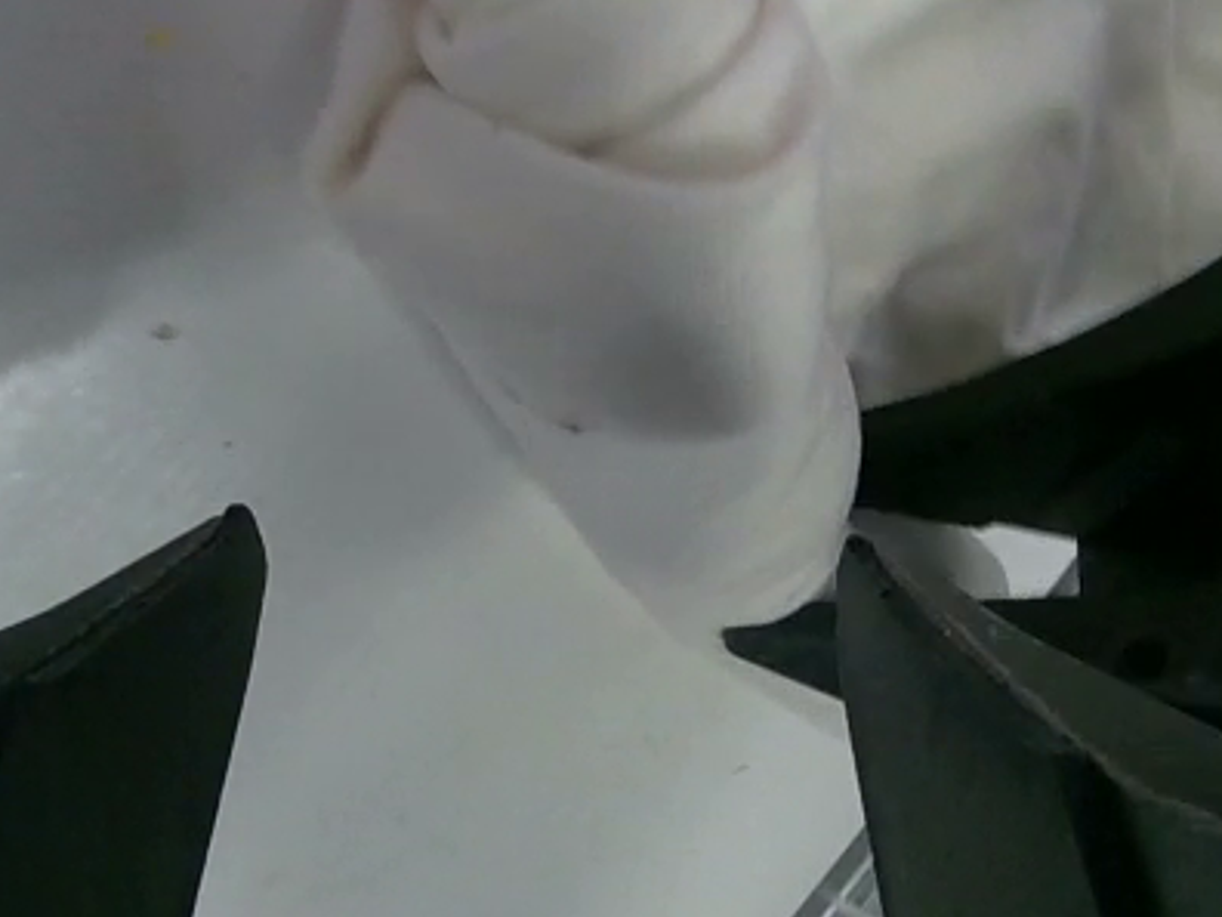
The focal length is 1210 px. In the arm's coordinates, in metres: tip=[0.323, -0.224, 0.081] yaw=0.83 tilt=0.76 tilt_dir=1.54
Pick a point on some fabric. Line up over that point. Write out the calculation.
Fabric: pixel (702, 149)
Where the gripper would land: (318, 375)
Gap right in the image ≈ 0.027 m
Gap up in the image ≈ 0.046 m
Image right, in the arm's axes = (cos(yaw), sin(yaw)) = (cos(0.83), sin(0.83)) = (0.675, 0.738)
Image up, in the arm's axes = (-sin(yaw), cos(yaw)) = (-0.738, 0.675)
Move = gap right × image right + gap up × image up = 0.027 × (0.675, 0.738) + 0.046 × (-0.738, 0.675) = (-0.016, 0.051) m
Goal = tip + move = (0.323, -0.224) + (-0.016, 0.051) = (0.307, -0.173) m
Length of the move = √((-0.016)² + 0.051²) = 0.053 m
Lined up already (within 0.02 m)? 0.053 ≥ 0.02, so no
